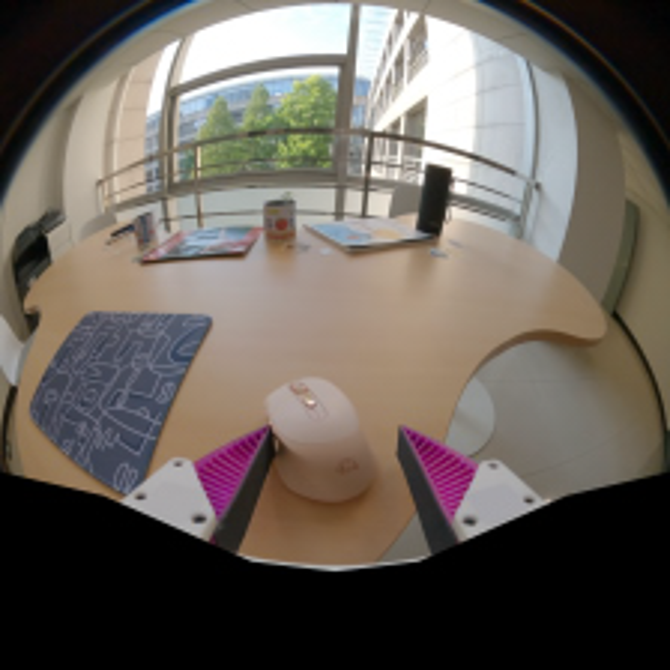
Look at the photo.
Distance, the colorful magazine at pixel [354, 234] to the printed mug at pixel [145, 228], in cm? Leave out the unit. 60.4
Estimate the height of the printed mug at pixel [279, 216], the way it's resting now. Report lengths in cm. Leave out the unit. 8.2
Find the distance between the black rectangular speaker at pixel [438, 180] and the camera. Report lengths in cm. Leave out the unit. 59.4
